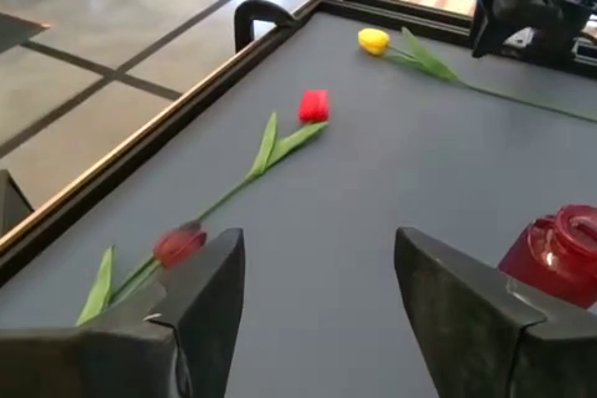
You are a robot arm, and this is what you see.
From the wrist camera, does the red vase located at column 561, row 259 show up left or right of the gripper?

Pretty sure it's right.

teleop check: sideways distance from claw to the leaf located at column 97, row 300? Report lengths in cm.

About 15.8cm to the left.

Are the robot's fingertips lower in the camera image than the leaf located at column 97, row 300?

No.

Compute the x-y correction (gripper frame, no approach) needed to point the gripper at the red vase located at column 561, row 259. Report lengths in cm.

Move the gripper 14.6cm to the right and 6.4cm down.

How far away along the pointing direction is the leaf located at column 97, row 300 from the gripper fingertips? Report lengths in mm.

170mm in the pointing direction.

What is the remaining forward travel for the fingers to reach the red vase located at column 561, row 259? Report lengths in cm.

Something like 9.9cm.

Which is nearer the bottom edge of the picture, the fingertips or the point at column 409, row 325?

The point at column 409, row 325 is nearer the bottom of the picture than the fingertips.

